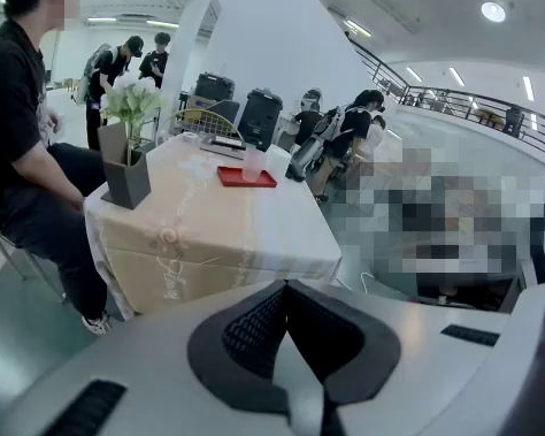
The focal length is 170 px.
1. Relative to the spot at [179, 81], how far back does the spot at [253, 122] sit?
0.80 m.
2. Estimate how far from the lens the spot at [242, 76] is.
2.47 m.
3. I need to know: is the spot at [423, 99] nearer the camera than the spot at [139, 274] is? Return a boolean.
False
4. What depth does the camera see the spot at [292, 108] at?
3.07 m.
5. What's the camera depth reading for the spot at [339, 69]?
2.72 m.
